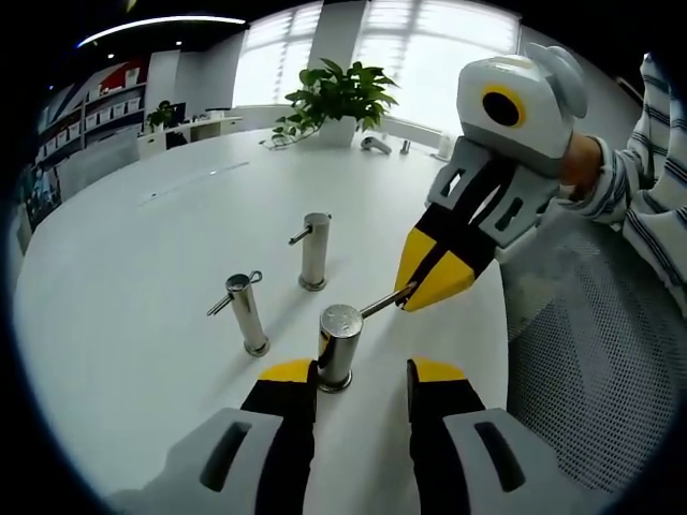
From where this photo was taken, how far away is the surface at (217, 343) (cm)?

~13.4 cm

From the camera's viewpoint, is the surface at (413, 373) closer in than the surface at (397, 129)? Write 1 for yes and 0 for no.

1

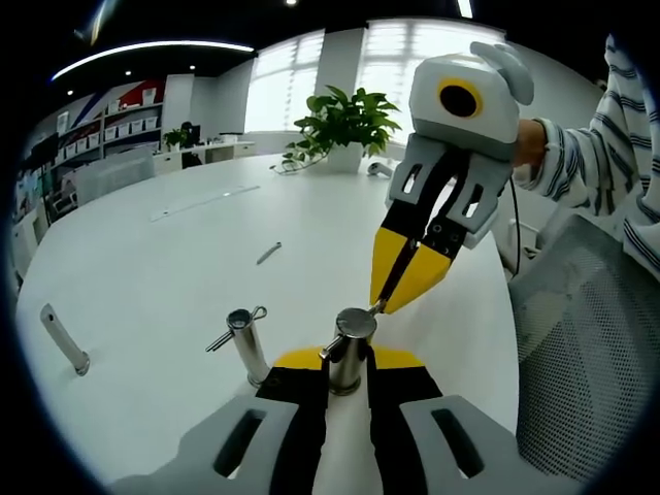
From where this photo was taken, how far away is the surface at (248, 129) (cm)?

~322.4 cm

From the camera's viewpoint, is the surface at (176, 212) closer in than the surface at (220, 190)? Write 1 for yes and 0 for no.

1

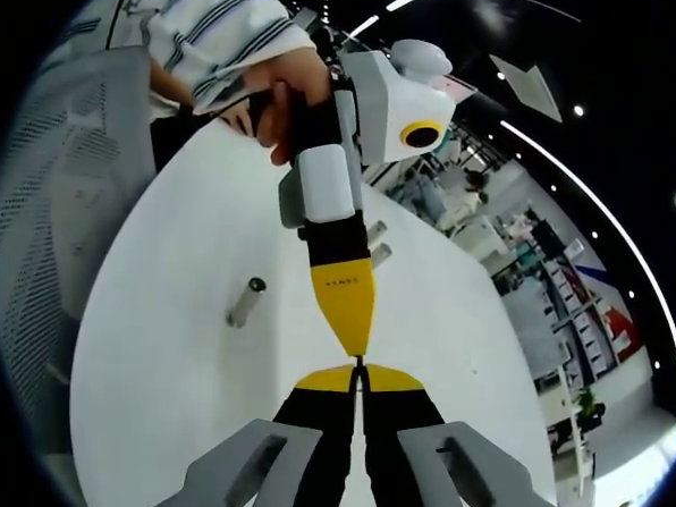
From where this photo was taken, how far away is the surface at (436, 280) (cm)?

~51.7 cm

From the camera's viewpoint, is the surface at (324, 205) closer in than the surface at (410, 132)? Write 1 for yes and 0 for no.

1

